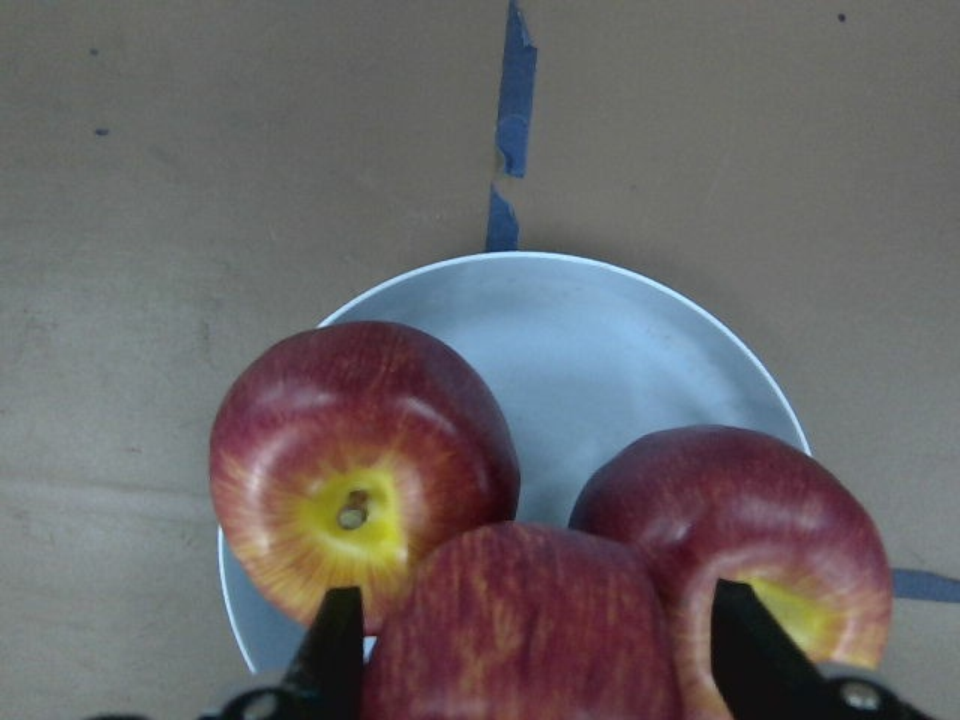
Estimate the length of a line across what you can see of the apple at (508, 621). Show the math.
Physical span ≈ 5.0 cm
Opposite edges: (386, 621), (663, 621)
Span in the image = 663 - 386 = 277 px
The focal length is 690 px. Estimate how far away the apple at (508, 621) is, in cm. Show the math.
Distance = focal length · physical span / span in the image = 690 · 5.0 / 277 = 12.5 cm
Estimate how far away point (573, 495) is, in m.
0.222
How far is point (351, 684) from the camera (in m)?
0.110
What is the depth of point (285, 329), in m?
0.222
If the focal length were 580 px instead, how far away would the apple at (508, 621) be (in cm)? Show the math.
Distance = focal length · physical span / span in the image = 580 · 5.0 / 277 = 10.5 cm
